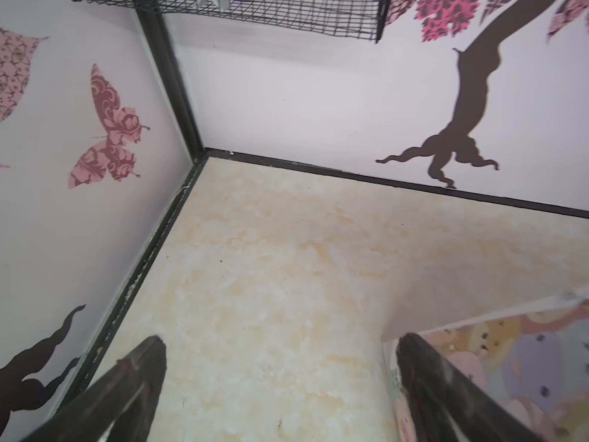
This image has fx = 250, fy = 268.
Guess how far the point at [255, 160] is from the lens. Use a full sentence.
The estimated depth of the point at [255, 160] from the camera is 624 millimetres.
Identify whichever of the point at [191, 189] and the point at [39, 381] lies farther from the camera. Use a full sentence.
Depth comparison of the point at [191, 189] and the point at [39, 381]: the farther is the point at [191, 189].
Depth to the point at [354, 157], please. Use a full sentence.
Looking through the camera, the point at [354, 157] is about 596 millimetres away.
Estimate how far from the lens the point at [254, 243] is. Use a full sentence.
Measured from the camera, the point at [254, 243] is 493 millimetres away.
